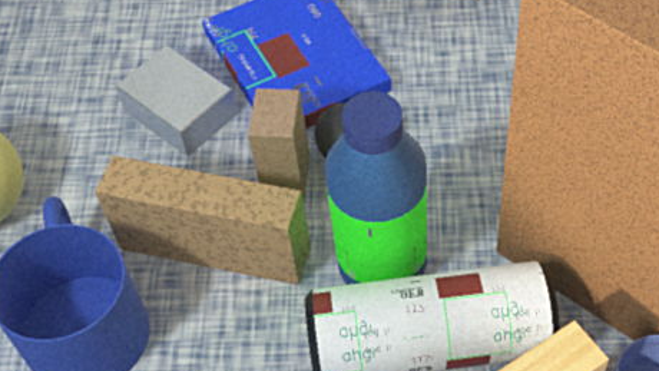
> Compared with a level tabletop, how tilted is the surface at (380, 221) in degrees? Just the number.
90
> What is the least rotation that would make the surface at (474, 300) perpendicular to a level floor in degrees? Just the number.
83
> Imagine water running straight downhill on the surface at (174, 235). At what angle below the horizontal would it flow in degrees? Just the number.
90
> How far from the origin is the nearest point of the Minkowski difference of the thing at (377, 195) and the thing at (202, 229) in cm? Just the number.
1.7
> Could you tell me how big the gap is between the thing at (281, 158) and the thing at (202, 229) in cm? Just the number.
2.7
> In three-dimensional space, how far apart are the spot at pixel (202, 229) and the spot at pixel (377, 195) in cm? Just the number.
11.8
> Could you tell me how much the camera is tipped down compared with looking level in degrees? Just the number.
54
